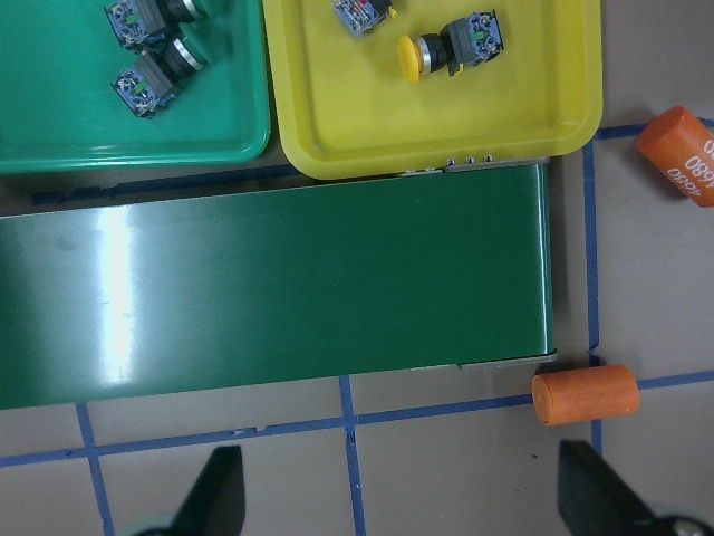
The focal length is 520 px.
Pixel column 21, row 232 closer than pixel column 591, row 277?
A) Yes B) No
A)
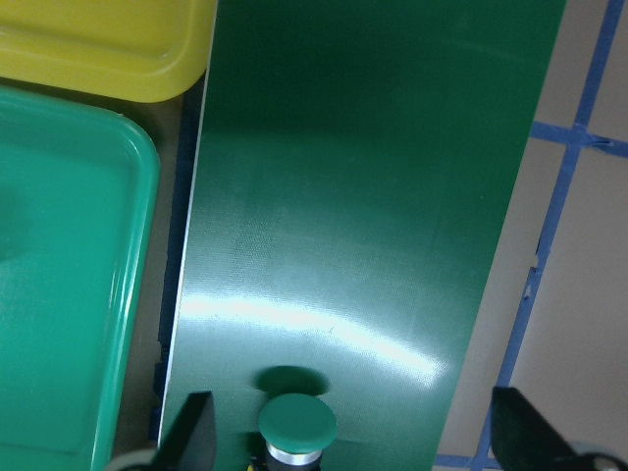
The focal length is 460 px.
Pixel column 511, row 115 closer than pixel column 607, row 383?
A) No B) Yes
B)
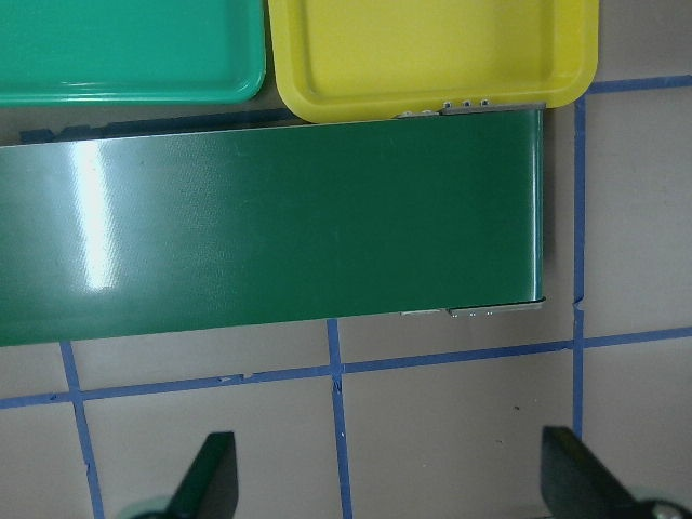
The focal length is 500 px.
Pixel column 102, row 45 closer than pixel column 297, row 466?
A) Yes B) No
A)
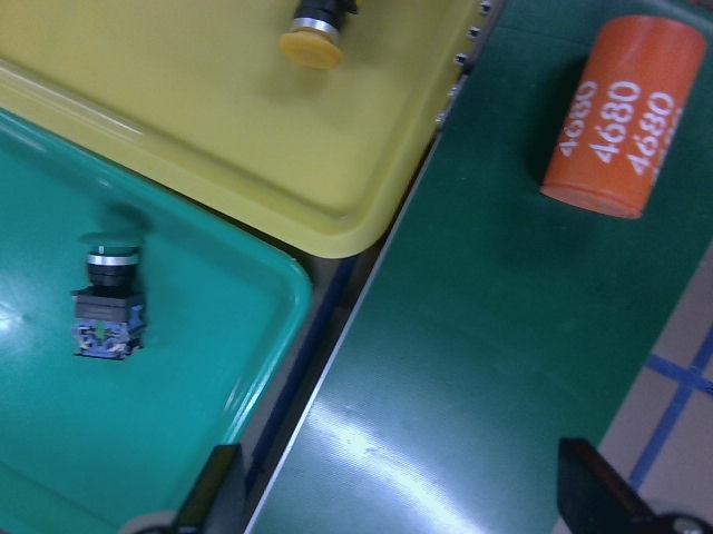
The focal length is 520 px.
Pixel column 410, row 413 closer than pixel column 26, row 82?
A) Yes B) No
A)
